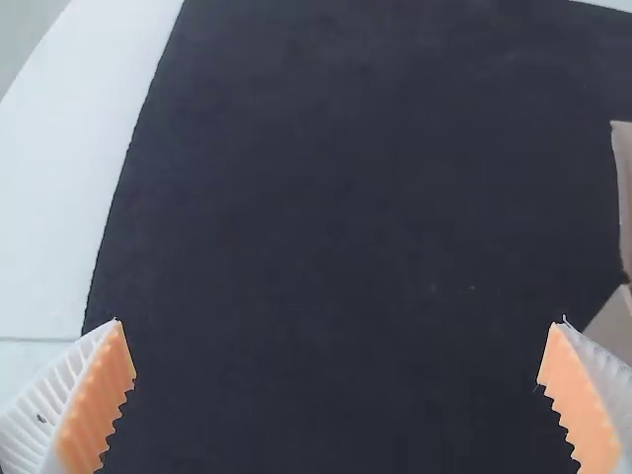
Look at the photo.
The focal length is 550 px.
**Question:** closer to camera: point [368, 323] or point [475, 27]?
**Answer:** Looks like point [368, 323].

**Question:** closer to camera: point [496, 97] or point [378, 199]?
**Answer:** Looks like point [378, 199].

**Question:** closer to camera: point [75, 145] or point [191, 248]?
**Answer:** Looks like point [191, 248].

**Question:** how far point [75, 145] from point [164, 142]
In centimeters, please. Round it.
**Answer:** 12 cm

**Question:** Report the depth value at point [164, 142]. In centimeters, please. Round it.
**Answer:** Depth: 55 cm.

